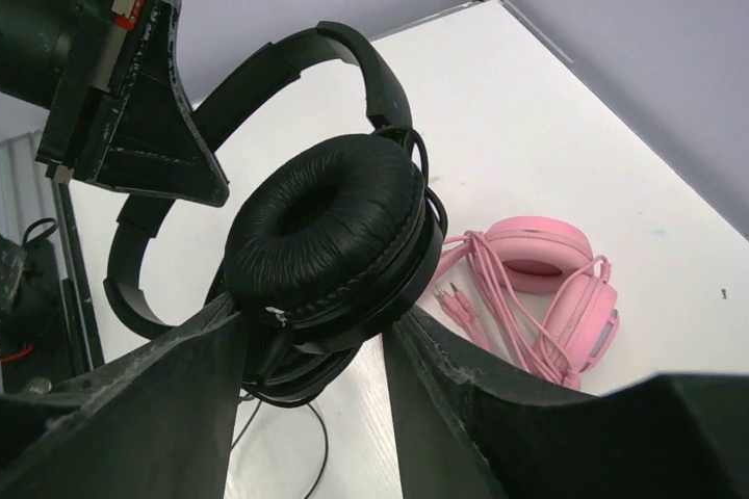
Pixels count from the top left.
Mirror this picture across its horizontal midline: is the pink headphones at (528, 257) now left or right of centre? Right
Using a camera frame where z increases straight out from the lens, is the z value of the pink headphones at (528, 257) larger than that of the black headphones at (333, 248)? Yes
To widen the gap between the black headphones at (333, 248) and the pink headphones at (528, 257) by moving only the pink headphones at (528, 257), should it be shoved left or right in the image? Right
